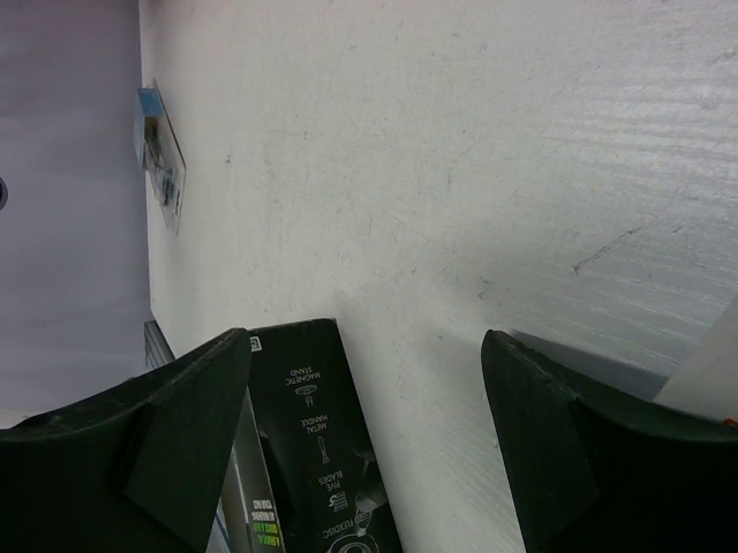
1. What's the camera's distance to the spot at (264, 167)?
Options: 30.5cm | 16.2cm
30.5cm
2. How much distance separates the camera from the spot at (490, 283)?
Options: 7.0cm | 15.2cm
15.2cm
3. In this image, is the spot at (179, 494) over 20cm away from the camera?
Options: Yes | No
No
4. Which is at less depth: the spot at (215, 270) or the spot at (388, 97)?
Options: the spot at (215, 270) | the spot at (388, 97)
the spot at (388, 97)
